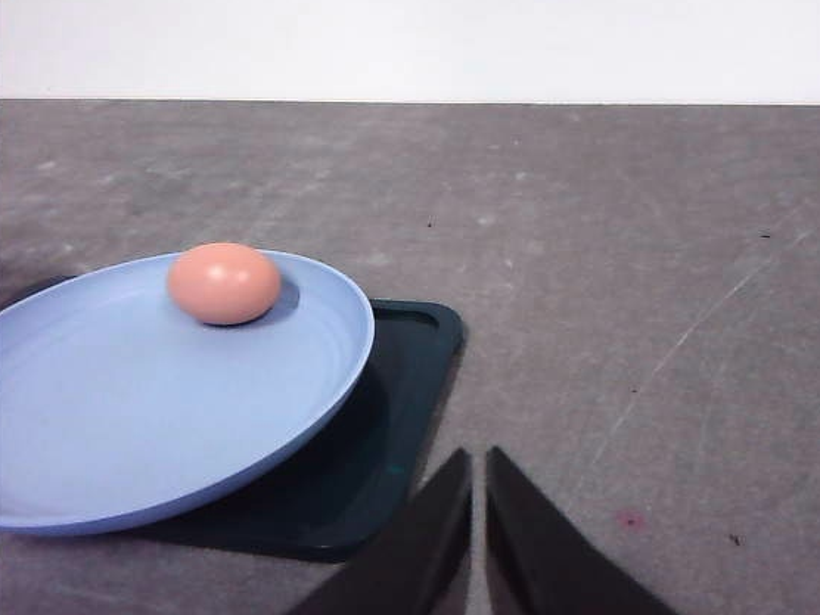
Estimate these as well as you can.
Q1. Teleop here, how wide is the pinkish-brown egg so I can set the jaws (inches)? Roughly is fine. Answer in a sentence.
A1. My estimate is 2 inches.

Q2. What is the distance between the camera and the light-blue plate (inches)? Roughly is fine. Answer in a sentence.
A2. I'd say 12 inches.

